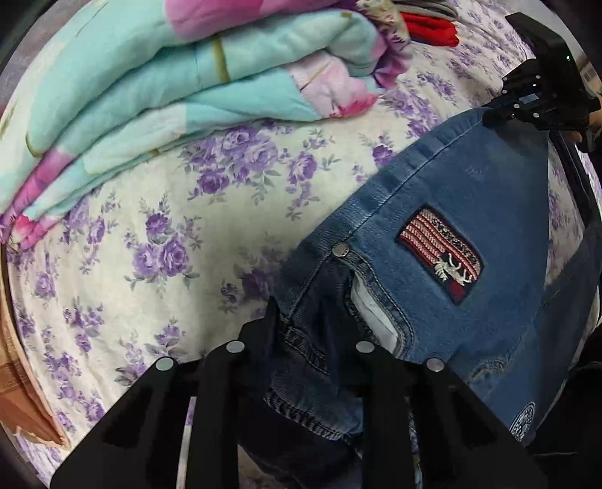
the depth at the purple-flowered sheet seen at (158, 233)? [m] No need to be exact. Roughly 0.13 metres from the viewpoint.
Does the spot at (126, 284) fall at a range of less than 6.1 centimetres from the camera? no
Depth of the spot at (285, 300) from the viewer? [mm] I'd say 115 millimetres.
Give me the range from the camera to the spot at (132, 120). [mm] Depth: 101 millimetres.
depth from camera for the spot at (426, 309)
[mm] That's 112 millimetres.
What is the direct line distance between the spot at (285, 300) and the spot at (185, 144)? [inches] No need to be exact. Best guess: 5 inches.
